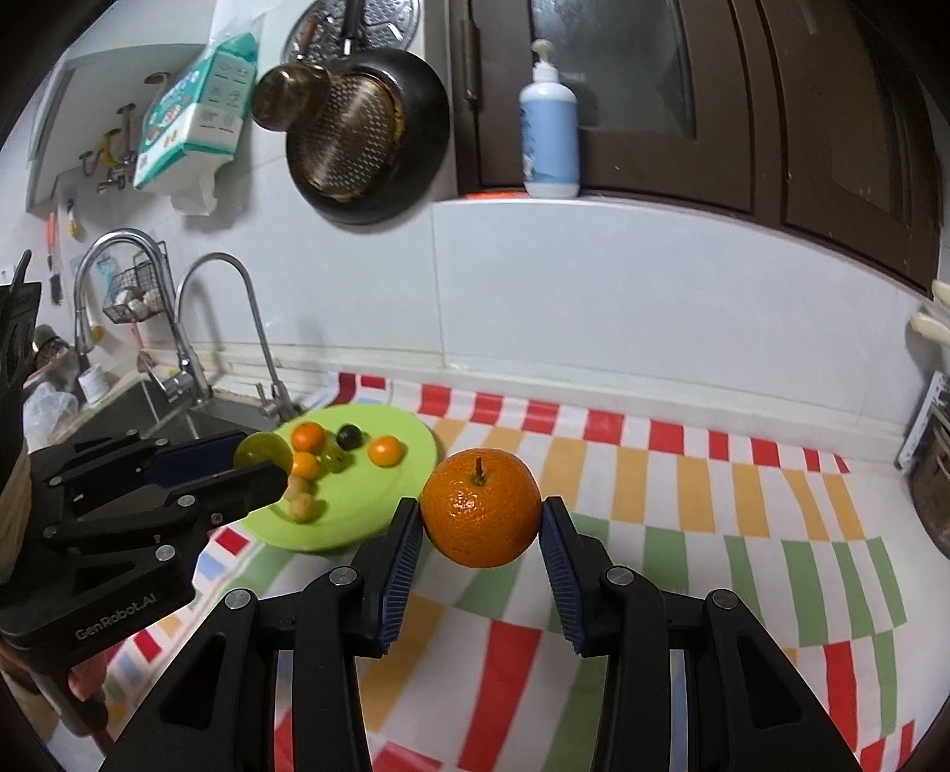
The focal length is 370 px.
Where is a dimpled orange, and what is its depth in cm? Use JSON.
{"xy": [481, 507], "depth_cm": 10.4}
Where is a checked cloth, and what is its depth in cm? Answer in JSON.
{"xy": [683, 534], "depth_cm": 27.2}
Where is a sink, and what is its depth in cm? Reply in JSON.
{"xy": [173, 415], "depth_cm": 52.5}
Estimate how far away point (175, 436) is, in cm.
47.6
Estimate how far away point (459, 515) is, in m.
0.105
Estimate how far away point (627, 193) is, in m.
0.342
